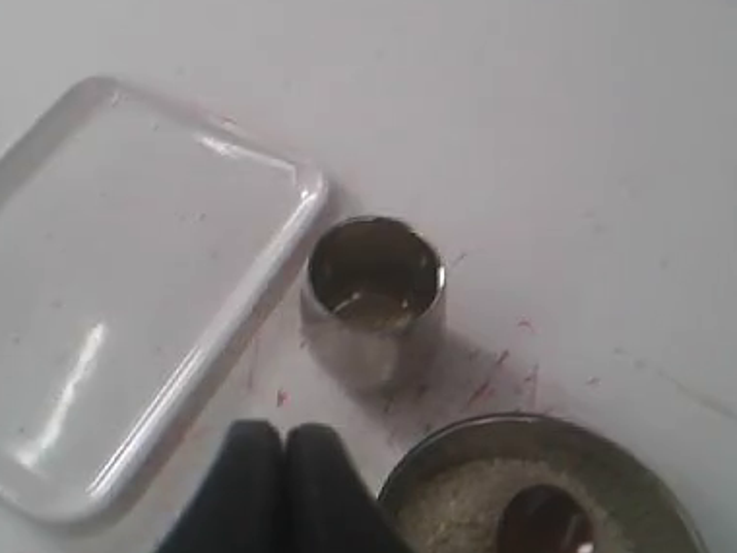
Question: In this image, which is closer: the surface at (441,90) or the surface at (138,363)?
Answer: the surface at (138,363)

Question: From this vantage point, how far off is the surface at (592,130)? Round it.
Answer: approx. 0.63 meters

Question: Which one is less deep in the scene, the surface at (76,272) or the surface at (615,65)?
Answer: the surface at (76,272)

